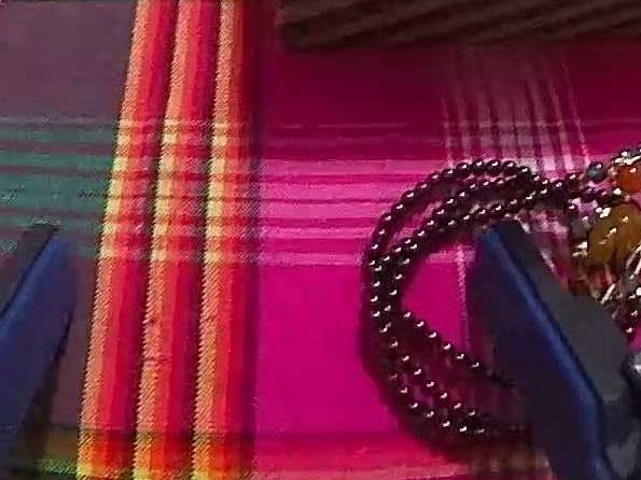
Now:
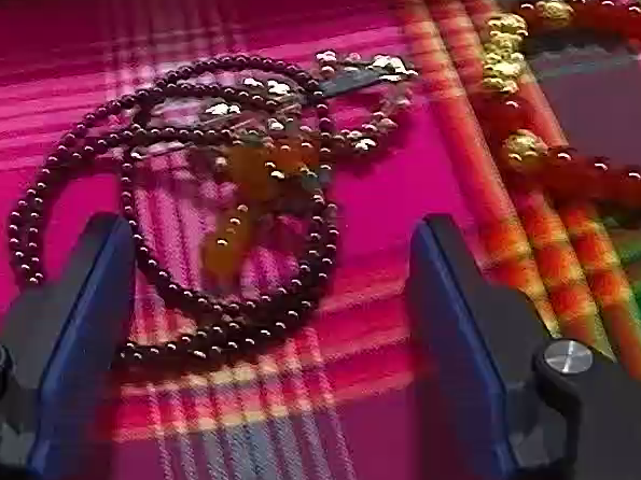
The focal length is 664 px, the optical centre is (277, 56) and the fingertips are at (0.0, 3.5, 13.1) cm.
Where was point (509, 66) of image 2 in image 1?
out of view
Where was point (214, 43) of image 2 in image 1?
[558, 141]
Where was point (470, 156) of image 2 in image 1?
out of view
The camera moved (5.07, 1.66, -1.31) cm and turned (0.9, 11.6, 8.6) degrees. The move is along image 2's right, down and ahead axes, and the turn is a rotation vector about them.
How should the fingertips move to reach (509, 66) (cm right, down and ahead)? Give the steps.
Same point in image 1: out of view, so can't triangulate
Depth by eye ≈ 14.9 cm
Right of the camera ≈ 5.4 cm
Down from the camera ≈ 0.2 cm
From the fingertips = (right, down, depth) − fingertips = (5.4, 0.2, 14.9) − (0.0, 3.5, 13.1) = (5.4, -3.3, 1.8) cm
Is that point where the fingertips would close? no
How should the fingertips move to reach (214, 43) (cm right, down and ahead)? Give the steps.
Same point in image 1: (558, 141)
Lens distortion: too large to triangulate
Depth by eye ≈ 15.8 cm
Right of the camera = (x − centre x) × depth / focal length = (214 − 277) × 15.8 / 664 = -1.5 cm
Down from the camera = (y − centre y) × depth / focal length = (43 − 56) × 15.8 / 664 = -0.3 cm
From the fingertips = (right, down, depth) − fingertips = (-1.5, -0.3, 15.8) − (0.0, 3.5, 13.1) = (-1.5, -3.8, 2.7) cm
Is that point where the fingertips would close? no
